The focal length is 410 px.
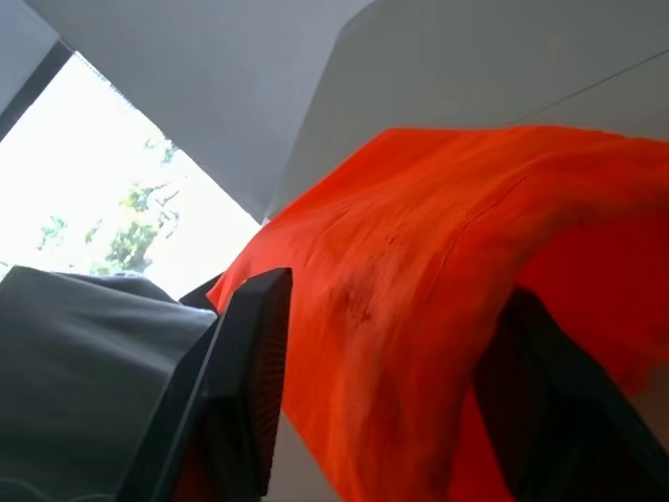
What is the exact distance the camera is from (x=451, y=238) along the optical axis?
7.5cm

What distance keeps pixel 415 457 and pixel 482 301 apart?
0.029 meters

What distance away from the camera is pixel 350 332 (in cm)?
10.0

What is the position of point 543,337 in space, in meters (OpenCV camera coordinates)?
(0.034, 0.014, 0.067)

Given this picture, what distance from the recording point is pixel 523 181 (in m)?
0.079

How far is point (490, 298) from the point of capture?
7.0 cm

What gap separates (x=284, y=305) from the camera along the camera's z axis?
0.330 ft

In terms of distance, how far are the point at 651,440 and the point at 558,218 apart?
0.118 ft

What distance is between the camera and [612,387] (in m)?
0.063

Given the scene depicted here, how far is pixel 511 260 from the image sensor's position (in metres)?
0.071

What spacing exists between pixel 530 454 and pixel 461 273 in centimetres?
3.1

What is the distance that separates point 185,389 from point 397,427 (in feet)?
0.122

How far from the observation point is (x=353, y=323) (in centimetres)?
9.8

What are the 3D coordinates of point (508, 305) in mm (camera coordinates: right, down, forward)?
(30, 10, 72)

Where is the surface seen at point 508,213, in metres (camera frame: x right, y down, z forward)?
(0.031, -0.007, 0.074)

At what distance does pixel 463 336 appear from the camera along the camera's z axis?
2.77 inches
